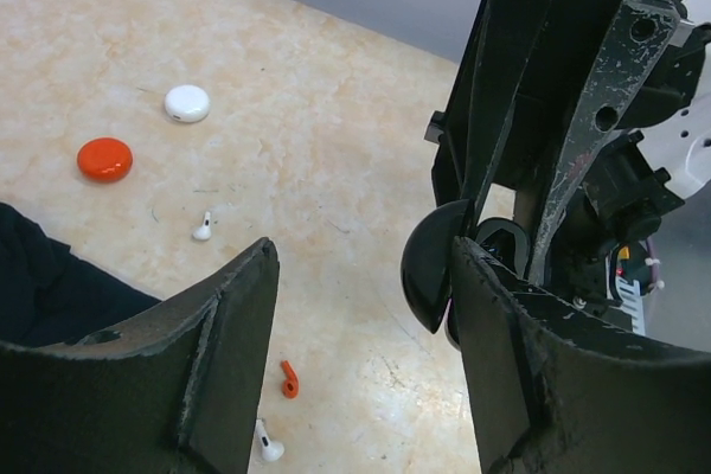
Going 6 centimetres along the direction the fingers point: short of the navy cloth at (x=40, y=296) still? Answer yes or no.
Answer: Yes.
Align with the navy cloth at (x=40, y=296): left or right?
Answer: left
